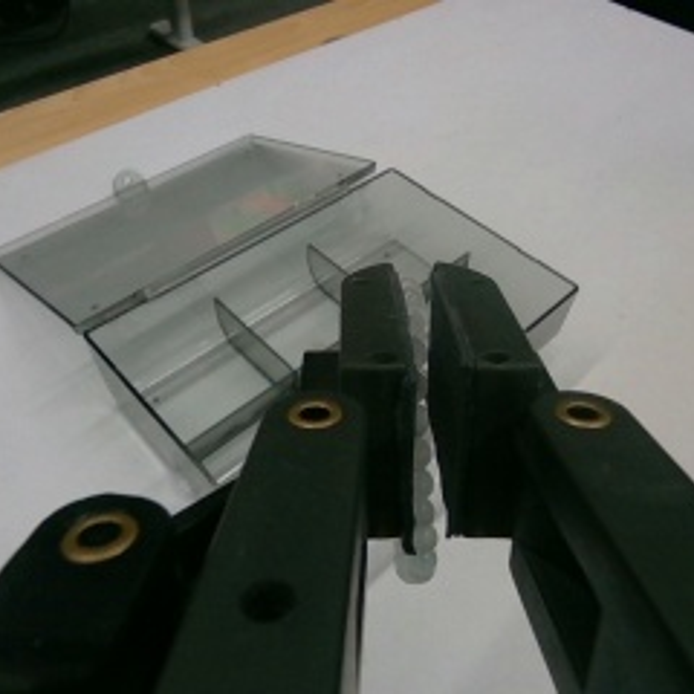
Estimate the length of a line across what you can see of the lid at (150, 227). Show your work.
Actual size ≈ 18.2 cm
Opposite edges: (31, 291), (302, 147)
Apparent size = √((302 - 31)² + (291 - 147)²) = 307 px
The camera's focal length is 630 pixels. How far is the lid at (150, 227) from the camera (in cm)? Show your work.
Distance from the camera = focal length × actual size / apparent size = 630 × 18.2 / 307 = 37.3 cm
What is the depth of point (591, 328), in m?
0.336
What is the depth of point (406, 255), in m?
0.360
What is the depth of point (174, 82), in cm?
50.9
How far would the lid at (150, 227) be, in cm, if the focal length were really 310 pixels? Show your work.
Distance from the camera = focal length × actual size / apparent size = 310 × 18.2 / 307 = 18.4 cm
